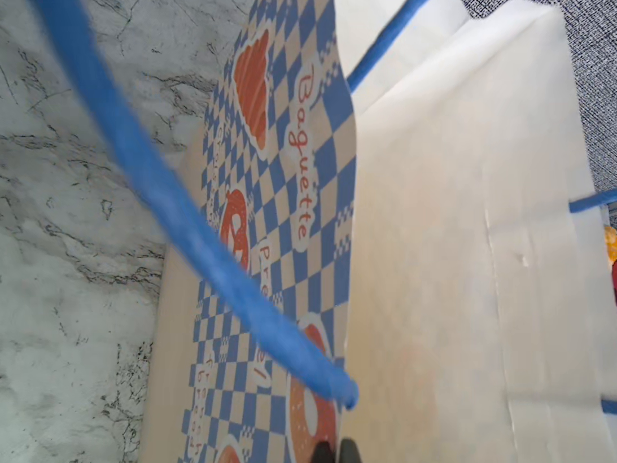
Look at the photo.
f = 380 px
Question: Please tell me the depth of the spot at (110, 381) as seen from the camera.
Answer: Roughly 286 mm

Question: How far from the spot at (110, 381) is the spot at (230, 169)?
Answer: Roughly 213 mm

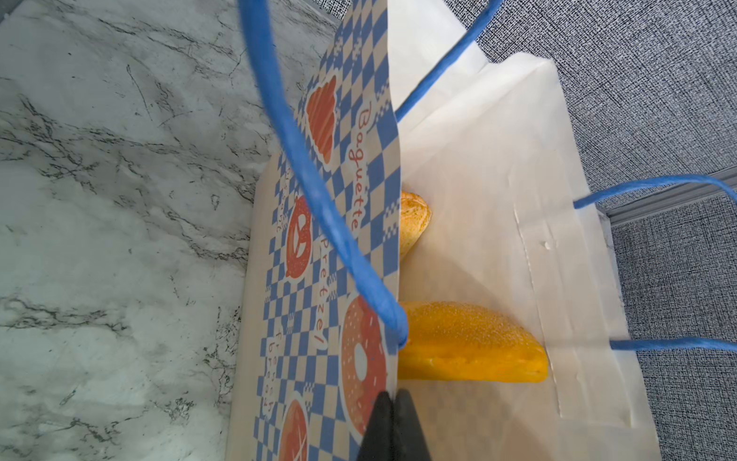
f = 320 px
Question: Please tell me the depth of the spot at (23, 304) as seen from the camera.
Answer: Roughly 250 mm

Question: How far from the spot at (714, 380) is the spot at (733, 239)?
Answer: Roughly 278 mm

